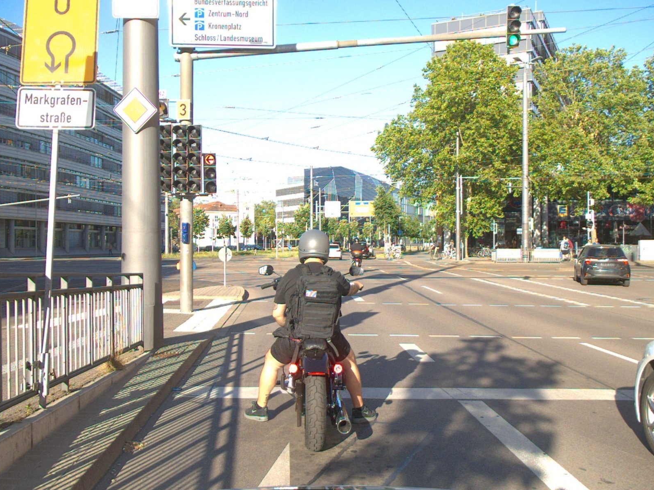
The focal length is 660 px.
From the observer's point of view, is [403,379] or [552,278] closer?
[403,379]

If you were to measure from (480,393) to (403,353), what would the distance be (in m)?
2.33

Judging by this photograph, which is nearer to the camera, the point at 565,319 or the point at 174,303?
the point at 565,319

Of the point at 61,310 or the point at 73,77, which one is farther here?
the point at 61,310

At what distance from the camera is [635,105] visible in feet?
201

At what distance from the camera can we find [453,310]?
50.7ft

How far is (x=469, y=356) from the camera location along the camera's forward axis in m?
9.21

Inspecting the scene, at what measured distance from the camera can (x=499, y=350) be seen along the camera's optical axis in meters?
9.71

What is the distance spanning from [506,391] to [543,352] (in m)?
2.99

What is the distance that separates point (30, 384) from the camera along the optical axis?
4739 millimetres

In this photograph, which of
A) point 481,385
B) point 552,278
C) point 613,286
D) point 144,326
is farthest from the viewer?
point 552,278

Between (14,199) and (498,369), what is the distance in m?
77.3

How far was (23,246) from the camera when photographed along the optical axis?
78.8 metres

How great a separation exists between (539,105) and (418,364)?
6232 cm

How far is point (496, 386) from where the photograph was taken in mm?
7224

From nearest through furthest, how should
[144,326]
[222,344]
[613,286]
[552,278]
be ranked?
[144,326] → [222,344] → [613,286] → [552,278]

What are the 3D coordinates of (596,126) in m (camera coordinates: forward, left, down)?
(62.10, -25.02, -10.52)

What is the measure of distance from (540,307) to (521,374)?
362 inches

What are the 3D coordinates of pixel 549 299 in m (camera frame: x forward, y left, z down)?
(18.71, -6.24, 1.47)

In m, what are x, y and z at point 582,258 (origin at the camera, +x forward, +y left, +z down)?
(26.07, -9.96, 0.49)

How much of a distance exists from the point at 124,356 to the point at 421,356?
4075mm

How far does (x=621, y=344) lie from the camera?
1048cm

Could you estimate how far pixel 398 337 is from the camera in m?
10.8
